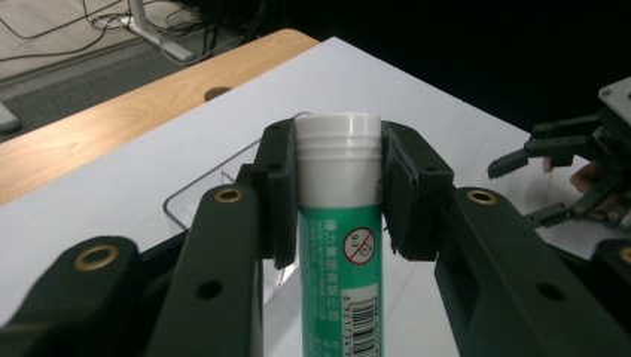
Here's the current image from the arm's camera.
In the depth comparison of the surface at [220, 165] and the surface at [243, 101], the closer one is the surface at [220, 165].
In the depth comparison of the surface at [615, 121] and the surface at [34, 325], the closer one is the surface at [34, 325].
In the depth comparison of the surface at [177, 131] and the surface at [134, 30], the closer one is the surface at [177, 131].
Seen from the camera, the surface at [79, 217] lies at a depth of 27.0 cm.
